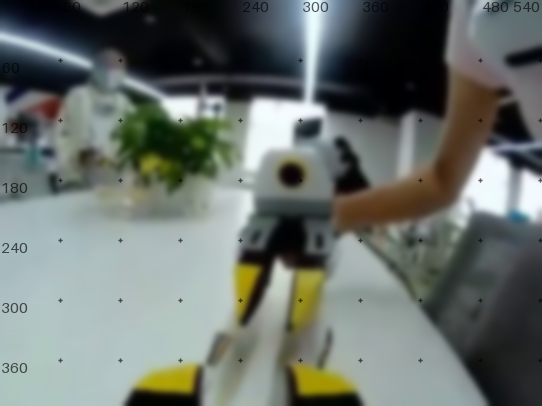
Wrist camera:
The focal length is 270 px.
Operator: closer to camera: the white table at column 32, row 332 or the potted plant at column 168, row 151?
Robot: the white table
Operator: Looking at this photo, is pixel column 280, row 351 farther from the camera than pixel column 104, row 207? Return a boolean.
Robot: false
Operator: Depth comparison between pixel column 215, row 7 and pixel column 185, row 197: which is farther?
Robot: pixel column 215, row 7
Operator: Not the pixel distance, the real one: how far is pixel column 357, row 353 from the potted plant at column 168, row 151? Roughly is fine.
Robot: 63 cm
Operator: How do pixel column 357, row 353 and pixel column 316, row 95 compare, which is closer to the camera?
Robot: pixel column 357, row 353
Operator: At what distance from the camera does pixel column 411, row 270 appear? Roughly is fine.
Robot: 319 cm
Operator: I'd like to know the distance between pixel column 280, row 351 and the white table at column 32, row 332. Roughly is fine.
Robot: 23 cm
